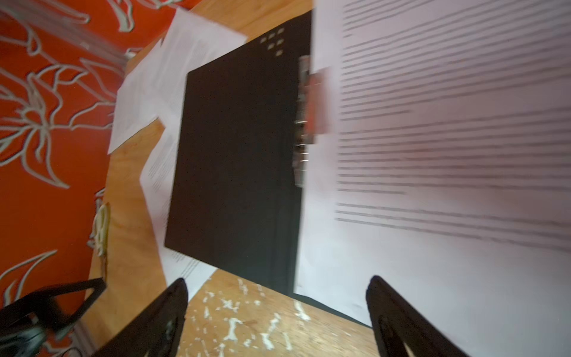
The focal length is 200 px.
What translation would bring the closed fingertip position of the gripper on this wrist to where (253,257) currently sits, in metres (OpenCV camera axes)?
(-0.029, 0.044, 0.144)

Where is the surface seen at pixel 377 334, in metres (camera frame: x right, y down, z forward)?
(0.043, 0.066, 0.086)

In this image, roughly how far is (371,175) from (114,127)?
744 mm

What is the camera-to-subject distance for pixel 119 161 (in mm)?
548

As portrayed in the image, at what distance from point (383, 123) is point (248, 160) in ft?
0.535

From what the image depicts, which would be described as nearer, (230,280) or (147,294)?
(230,280)

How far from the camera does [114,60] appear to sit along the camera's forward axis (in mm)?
643

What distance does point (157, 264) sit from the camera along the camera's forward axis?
1.184ft

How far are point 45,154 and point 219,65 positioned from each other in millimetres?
569

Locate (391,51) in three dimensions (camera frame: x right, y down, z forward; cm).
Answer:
(10.2, -10.2, 18.1)

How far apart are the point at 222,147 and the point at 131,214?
0.318 m

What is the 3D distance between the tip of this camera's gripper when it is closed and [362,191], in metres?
0.117

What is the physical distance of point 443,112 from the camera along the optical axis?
153 mm

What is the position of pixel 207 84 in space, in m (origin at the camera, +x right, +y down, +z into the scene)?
(-0.124, -0.144, 0.351)

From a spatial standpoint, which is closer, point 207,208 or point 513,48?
point 513,48

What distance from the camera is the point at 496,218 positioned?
0.423 feet

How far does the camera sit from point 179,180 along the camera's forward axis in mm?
357

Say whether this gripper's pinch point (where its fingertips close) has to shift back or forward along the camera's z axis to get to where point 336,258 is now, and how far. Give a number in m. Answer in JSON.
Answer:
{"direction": "forward", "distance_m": 0.087}

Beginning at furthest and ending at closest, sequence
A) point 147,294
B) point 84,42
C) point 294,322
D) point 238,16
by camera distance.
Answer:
point 84,42, point 147,294, point 238,16, point 294,322

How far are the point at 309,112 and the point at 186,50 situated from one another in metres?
0.348

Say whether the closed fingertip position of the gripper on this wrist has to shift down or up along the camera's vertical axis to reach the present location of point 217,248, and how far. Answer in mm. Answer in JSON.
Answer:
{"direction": "down", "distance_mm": 47}

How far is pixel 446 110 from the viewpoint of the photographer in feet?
0.499

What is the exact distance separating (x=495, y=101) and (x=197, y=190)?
0.343m

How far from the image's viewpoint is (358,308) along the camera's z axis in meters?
0.166

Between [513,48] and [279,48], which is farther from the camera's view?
[279,48]

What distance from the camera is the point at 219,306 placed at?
0.853ft

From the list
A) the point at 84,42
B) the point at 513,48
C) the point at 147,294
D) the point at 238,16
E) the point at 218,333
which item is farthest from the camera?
the point at 84,42
